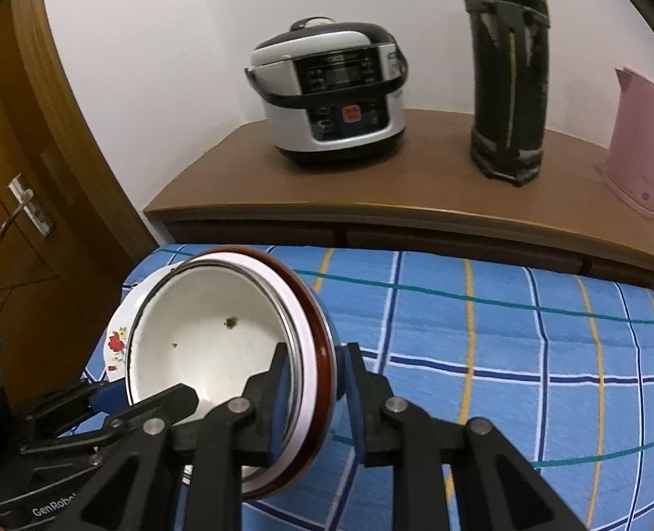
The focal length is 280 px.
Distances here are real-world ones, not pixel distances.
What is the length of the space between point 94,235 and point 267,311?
508mm

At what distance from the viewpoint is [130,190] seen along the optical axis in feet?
1.31

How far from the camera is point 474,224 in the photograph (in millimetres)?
280

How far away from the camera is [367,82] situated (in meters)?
0.29

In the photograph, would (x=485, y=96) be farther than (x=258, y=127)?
No

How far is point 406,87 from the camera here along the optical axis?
0.52 m

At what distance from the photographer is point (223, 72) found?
1.846ft

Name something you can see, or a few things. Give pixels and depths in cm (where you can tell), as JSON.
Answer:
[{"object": "brown wooden sideboard", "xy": [414, 187], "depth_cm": 32.2}, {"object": "tall black thermos", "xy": [508, 86], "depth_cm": 21.1}, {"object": "blue checked tablecloth", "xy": [506, 334], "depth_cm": 21.8}, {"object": "silver-and-black rice cooker", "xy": [332, 105], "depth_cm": 30.0}, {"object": "pink plastic kettle", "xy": [644, 141]}]

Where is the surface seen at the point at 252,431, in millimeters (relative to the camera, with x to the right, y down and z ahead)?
(-21, 46, 66)

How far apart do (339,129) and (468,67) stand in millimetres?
397

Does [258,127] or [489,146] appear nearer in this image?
[489,146]

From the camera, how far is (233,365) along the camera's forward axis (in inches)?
5.95

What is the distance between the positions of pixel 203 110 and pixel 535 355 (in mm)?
738

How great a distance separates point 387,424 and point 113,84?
0.58m

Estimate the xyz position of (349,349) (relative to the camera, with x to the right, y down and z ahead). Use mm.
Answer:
(9, 34, 110)

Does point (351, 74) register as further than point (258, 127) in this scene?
No

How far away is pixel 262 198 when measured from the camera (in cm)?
36.5

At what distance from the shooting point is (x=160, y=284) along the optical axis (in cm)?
13.2
